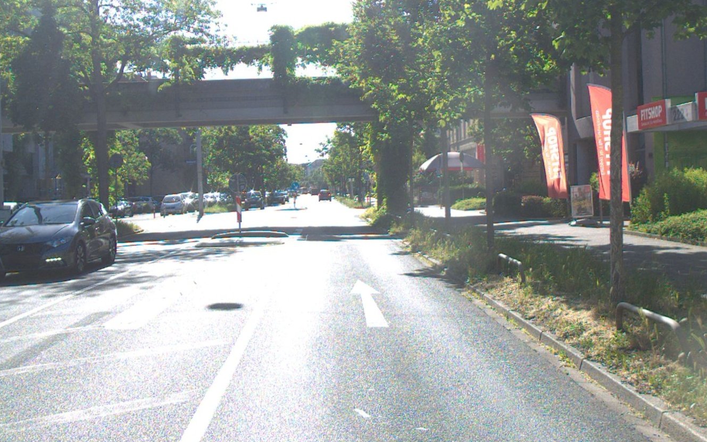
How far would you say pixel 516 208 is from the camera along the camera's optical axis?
106 ft

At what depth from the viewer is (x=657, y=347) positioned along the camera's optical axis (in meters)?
7.12

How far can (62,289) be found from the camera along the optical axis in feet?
46.9

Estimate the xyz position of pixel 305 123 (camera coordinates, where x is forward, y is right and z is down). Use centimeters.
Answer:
(4299, -241, -465)

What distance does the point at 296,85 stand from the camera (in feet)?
125

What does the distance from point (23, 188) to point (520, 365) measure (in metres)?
61.6

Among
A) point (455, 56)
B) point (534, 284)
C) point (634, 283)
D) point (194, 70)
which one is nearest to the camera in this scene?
point (634, 283)

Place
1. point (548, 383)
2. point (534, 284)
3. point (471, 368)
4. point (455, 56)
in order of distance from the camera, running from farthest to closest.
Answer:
point (455, 56), point (534, 284), point (471, 368), point (548, 383)

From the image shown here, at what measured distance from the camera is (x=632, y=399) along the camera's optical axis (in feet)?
21.0

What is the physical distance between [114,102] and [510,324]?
31.2 meters

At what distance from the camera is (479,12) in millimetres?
14008

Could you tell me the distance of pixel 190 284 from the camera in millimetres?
13944

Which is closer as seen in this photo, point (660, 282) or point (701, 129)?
point (660, 282)

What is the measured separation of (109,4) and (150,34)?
14.1 ft

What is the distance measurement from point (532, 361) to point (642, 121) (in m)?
20.7

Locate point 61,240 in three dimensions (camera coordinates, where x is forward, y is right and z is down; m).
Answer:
(16.69, -5.68, 0.36)

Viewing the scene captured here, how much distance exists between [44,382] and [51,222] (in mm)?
13436

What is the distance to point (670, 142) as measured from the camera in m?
28.2

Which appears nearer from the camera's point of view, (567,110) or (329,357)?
(329,357)

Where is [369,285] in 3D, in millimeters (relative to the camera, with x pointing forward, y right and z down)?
(13645, 260, 977)

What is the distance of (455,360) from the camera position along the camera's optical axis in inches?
307

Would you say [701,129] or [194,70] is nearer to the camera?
[701,129]

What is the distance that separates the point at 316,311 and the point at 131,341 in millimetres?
2666
